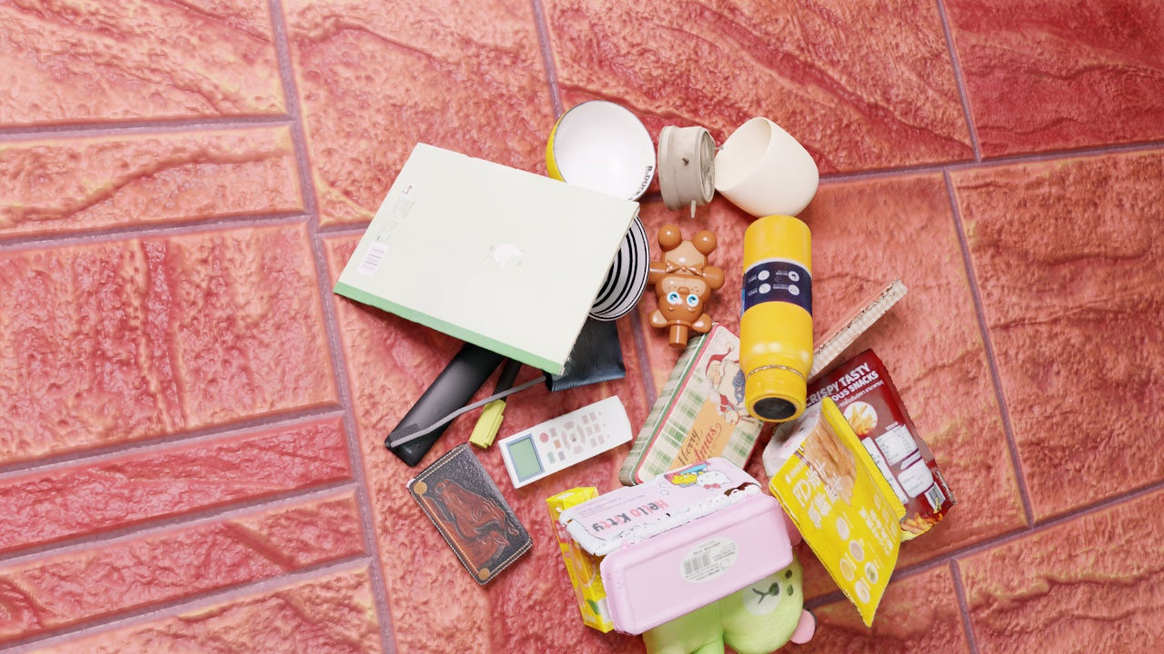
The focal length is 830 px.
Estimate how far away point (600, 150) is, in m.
0.859
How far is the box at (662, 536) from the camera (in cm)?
78.2
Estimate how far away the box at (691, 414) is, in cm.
90.6
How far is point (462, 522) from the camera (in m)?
0.805
